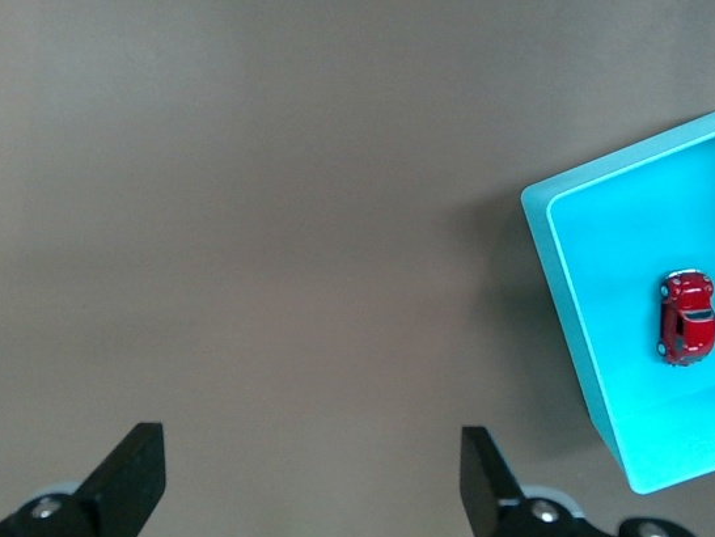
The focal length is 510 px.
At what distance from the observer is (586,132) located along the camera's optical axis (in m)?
0.500

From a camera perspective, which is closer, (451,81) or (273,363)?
(451,81)

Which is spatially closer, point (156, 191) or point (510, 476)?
point (510, 476)

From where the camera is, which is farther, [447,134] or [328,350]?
[328,350]

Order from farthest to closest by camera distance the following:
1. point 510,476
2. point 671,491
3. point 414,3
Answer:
point 671,491
point 414,3
point 510,476

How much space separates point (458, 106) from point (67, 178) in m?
0.398

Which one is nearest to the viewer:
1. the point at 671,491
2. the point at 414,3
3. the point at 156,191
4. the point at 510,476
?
the point at 510,476

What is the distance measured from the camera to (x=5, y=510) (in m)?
0.620

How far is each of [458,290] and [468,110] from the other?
186mm

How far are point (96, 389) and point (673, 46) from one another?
701 millimetres

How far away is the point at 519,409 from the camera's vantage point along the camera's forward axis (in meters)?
0.592

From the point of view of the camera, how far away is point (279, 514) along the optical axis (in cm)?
63.0

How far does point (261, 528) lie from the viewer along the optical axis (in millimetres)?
636

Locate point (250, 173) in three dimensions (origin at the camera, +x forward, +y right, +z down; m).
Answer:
(0.505, -0.107, -0.095)

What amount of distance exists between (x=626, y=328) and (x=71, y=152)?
61.4 cm

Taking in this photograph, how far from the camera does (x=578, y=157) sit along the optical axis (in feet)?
1.664

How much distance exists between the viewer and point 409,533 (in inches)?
25.32

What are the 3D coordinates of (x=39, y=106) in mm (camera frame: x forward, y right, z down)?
(481, -310, -158)

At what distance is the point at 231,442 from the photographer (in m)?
0.598

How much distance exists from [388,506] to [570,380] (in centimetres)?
26.7

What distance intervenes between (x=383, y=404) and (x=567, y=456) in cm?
23.5

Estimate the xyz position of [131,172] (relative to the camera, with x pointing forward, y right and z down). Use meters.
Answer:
(0.502, -0.227, -0.097)

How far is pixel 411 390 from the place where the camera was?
1.909ft
